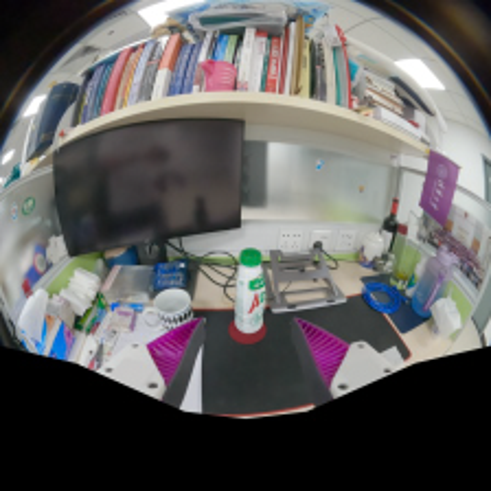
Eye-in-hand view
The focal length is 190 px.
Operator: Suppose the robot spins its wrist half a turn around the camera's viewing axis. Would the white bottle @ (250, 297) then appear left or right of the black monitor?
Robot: left
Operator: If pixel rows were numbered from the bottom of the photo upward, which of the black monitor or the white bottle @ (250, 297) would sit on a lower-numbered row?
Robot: the white bottle
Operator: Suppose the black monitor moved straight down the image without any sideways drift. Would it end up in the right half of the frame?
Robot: no
